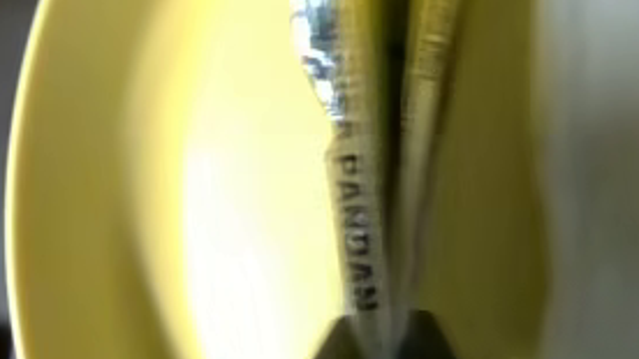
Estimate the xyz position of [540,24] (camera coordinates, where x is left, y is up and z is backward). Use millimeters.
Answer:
(-30, 21, -100)

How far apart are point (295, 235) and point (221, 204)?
0.01 meters

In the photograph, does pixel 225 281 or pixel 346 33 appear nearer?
pixel 346 33

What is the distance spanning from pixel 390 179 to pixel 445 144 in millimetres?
13

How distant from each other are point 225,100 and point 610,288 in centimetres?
6.1

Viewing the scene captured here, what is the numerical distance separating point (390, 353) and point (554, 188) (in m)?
0.04

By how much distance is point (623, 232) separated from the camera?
0.10 m

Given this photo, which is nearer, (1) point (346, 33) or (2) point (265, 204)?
(1) point (346, 33)

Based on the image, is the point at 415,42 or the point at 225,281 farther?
the point at 225,281

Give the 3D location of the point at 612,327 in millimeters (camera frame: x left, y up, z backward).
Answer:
(-41, -21, -105)

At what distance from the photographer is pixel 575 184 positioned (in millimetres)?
104

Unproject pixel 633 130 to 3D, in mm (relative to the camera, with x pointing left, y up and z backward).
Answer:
(-43, 7, -100)

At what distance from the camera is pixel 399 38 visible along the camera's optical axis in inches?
3.63

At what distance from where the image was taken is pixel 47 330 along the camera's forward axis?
0.11m

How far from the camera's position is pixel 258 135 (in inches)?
4.34

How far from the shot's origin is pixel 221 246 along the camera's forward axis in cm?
11.3

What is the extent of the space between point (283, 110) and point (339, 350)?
3.9cm

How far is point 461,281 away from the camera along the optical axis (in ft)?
0.35

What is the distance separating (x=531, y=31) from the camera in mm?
100

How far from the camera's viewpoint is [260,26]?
107mm

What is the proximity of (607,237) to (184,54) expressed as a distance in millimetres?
65
